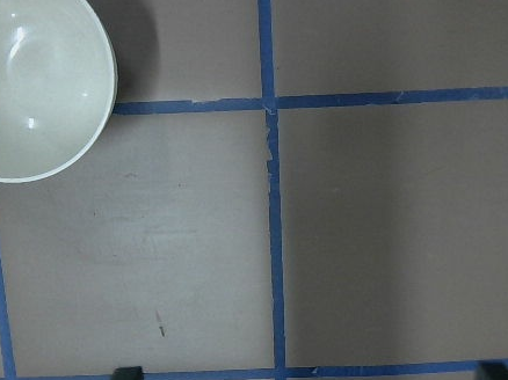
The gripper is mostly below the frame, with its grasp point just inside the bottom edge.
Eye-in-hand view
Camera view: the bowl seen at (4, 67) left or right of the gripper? Left.
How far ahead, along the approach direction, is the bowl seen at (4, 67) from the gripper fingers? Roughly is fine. 0.28 m.
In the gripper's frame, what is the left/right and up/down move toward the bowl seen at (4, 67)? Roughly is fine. 0.22 m to the left, 0.12 m up.
